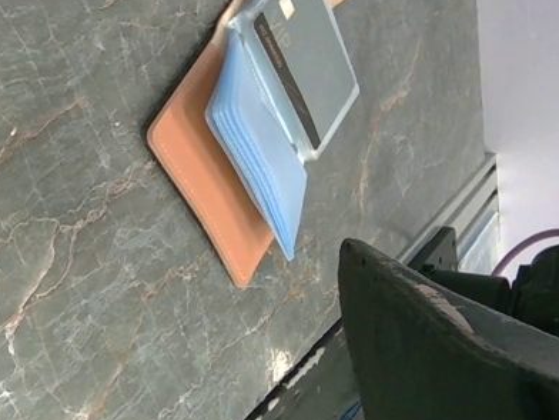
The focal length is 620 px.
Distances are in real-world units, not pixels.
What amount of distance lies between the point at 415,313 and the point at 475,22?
2.052 feet

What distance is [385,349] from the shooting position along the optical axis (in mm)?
123

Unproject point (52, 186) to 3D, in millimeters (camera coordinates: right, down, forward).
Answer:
(-77, -8, 200)

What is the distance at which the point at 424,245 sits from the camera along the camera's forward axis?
0.553m

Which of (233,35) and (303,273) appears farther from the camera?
(303,273)

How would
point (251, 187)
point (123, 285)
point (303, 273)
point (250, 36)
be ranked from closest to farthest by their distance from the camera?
point (123, 285) < point (251, 187) < point (250, 36) < point (303, 273)

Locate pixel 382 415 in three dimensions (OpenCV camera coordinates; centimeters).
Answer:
(1.9, 3.9, 12.5)

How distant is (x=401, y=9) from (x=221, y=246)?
0.934ft

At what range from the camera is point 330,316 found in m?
0.396

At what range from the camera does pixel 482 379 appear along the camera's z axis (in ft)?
0.286

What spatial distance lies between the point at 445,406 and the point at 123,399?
0.554 ft

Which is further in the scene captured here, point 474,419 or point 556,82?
point 556,82

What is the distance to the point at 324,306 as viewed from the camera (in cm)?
38.7

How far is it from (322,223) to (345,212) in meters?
0.032

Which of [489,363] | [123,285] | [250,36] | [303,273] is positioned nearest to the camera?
[489,363]

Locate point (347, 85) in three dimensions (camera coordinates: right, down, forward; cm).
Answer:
(3.6, -7.1, 35.6)

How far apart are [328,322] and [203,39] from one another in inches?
7.90

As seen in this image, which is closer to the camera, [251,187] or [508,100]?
[251,187]

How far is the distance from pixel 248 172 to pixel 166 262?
0.051 m

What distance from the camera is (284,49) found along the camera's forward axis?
300mm

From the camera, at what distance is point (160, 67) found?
0.245m

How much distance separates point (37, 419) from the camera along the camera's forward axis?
0.200 m

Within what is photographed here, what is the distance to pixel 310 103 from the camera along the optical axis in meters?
0.325
